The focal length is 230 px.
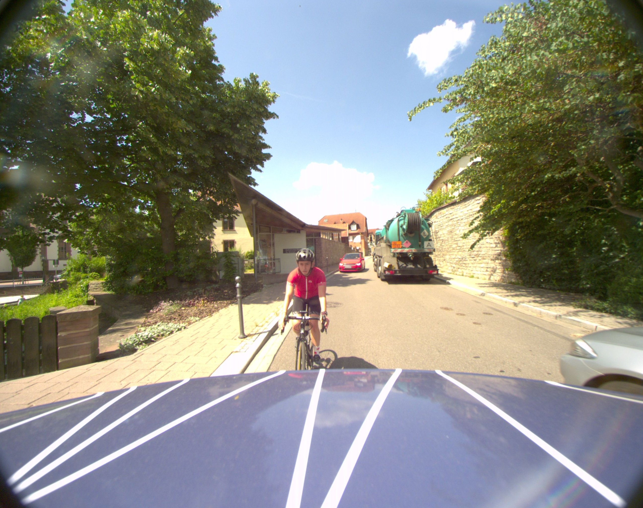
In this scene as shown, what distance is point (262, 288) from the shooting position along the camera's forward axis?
32.9ft

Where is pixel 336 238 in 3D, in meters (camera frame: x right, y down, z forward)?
(1.59, -2.14, 26.54)

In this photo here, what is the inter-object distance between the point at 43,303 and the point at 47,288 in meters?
20.9

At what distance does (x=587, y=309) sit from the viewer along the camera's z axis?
5.06 meters

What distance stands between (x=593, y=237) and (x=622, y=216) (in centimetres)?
112

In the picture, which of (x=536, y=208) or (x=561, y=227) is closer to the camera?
(x=561, y=227)

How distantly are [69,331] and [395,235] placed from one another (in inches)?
365

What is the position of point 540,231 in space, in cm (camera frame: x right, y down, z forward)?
(706, -80, 733)

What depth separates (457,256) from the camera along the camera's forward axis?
480 inches

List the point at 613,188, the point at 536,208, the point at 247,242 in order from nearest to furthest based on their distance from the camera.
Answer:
the point at 613,188
the point at 536,208
the point at 247,242

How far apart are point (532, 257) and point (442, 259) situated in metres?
6.36

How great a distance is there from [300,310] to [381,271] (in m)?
8.47

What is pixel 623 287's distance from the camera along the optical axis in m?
4.65

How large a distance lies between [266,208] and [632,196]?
11.8 m

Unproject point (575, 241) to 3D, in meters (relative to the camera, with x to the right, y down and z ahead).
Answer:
(7.19, -0.43, 6.43)

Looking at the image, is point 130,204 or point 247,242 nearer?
point 130,204

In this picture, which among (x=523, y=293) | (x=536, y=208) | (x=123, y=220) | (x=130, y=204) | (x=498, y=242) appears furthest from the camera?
(x=123, y=220)

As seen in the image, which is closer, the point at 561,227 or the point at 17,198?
the point at 561,227

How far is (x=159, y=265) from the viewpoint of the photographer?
9.94 metres

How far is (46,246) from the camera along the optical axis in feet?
31.8

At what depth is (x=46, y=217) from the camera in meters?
9.69

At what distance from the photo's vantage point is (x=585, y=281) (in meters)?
5.50

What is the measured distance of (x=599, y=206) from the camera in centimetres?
499
